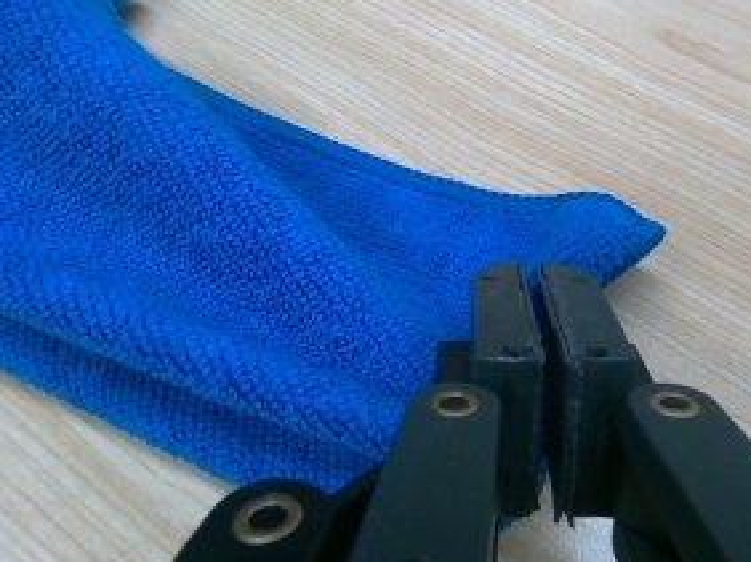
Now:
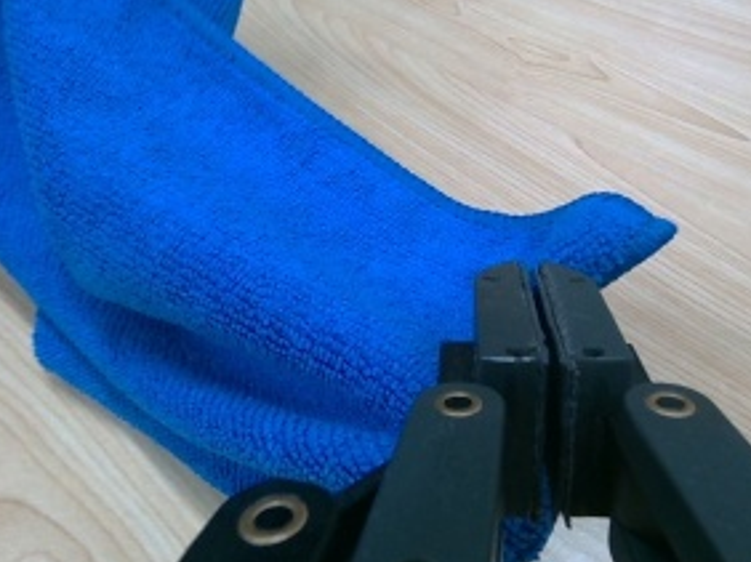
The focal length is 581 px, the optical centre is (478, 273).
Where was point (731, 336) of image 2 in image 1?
[602, 140]
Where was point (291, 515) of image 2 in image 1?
on the gripper
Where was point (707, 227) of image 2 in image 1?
[581, 20]
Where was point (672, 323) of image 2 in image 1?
[534, 132]
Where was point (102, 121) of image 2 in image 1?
out of view
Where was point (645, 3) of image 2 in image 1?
out of view
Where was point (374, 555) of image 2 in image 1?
on the gripper
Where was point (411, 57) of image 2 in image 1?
out of view
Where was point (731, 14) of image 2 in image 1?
out of view
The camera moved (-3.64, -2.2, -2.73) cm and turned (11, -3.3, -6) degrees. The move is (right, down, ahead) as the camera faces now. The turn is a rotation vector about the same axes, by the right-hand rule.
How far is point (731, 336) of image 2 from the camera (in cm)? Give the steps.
In image 1: (602, 140)
Lens distortion: small
Corrected for the turn = (602, 140) rotated by (-11, 3.3, 6) degrees = (642, 268)
Parallax in x = 642 − 731 = -89 px
Pixels from centre = 642 − 478 = 164 px
Depth = (focal length × move right − pixels from centre × move ahead) ÷ parallax = (581 × (-3.64) − 164 × (-2.73)) ÷ (-89) = (-2114.84 − (-447.72)) ÷ (-89) = -1667.12 ÷ (-89) = 18.7 cm
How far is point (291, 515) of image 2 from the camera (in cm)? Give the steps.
In image 1: it moves with the camera, so can't triangulate
Depth ≈ 5.8 cm
